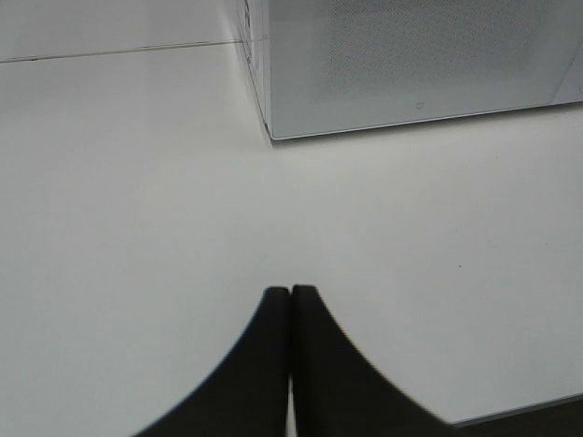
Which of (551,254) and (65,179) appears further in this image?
(65,179)

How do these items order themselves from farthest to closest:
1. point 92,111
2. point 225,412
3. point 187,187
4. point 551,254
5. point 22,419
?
1. point 92,111
2. point 187,187
3. point 551,254
4. point 22,419
5. point 225,412

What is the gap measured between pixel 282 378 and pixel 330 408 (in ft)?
0.048

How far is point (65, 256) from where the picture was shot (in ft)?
1.400

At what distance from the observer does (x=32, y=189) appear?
48.2 centimetres

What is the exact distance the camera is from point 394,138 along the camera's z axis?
52.9cm

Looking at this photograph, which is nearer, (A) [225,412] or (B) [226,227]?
(A) [225,412]

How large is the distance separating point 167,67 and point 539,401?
564mm

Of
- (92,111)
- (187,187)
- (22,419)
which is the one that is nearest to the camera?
(22,419)

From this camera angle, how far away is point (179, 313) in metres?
0.388

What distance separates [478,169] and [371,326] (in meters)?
0.225

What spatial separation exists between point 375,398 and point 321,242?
14.35 inches

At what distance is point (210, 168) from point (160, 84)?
0.589 ft

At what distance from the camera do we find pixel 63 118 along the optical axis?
21.94 inches

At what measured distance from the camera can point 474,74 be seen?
1.614 ft

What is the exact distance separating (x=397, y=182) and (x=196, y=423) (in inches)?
17.49

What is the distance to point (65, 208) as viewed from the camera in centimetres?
46.5

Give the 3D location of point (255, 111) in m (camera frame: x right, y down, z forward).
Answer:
(-0.045, -0.132, 0.564)

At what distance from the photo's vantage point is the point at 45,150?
0.522m

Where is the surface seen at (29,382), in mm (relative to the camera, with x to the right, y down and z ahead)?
(-196, 122, 353)

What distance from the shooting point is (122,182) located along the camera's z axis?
488 millimetres

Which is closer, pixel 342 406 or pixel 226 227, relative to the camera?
pixel 342 406

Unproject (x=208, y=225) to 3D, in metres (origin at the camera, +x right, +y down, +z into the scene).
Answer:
(-0.081, 0.007, 0.450)
